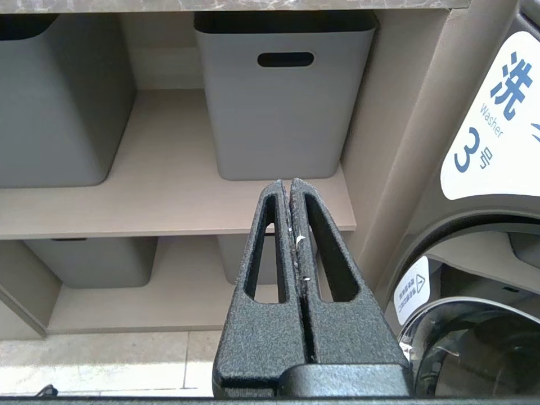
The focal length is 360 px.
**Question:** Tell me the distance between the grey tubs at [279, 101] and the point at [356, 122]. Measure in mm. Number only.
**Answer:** 143

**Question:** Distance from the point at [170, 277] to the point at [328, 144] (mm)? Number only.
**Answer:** 620

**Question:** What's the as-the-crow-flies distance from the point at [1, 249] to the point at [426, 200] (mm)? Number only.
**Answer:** 806

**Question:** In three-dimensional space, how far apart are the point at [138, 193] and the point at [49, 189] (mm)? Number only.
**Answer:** 174

